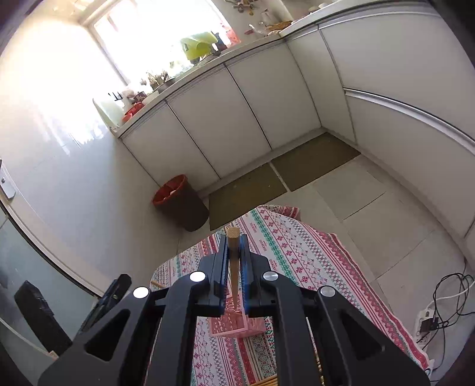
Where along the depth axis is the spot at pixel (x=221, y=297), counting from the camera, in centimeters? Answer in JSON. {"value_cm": 6.9}
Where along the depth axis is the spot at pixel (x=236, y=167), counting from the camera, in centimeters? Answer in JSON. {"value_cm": 124.4}
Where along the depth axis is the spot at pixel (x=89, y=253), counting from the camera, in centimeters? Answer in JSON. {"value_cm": 49.9}
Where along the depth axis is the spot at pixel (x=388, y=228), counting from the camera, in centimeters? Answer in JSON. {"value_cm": 51.1}
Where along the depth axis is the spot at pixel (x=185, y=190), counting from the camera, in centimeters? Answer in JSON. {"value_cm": 102.7}
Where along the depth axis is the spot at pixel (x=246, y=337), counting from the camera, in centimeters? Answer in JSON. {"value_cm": 30.8}
